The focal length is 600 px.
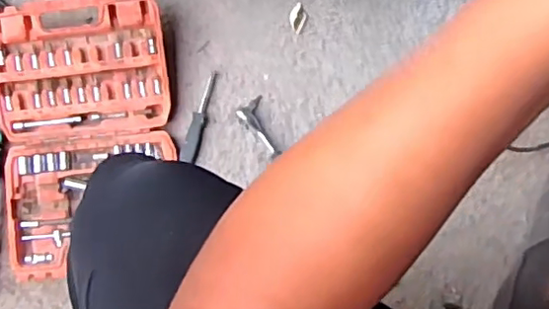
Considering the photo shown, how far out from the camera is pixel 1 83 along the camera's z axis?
0.827m

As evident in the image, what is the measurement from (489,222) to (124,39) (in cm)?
56.7

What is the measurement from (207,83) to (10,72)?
29.1 cm

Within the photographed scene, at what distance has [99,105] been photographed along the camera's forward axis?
84.4 centimetres

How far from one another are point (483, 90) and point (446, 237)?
26.42 inches

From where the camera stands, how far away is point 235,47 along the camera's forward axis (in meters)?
0.898

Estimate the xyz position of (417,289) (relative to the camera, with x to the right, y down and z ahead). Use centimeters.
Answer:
(18.9, 18.6, 88.3)

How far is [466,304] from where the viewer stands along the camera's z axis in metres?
0.887

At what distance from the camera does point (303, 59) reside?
90.3 centimetres

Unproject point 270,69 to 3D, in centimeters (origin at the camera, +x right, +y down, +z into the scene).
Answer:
(-1.1, -12.6, 89.6)

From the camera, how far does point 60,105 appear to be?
83.9 centimetres

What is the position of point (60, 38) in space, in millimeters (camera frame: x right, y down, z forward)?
(-310, -169, 828)

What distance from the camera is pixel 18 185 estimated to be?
840 millimetres

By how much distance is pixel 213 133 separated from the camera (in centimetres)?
88.5

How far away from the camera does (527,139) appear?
2.977ft

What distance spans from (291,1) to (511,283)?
1.591ft
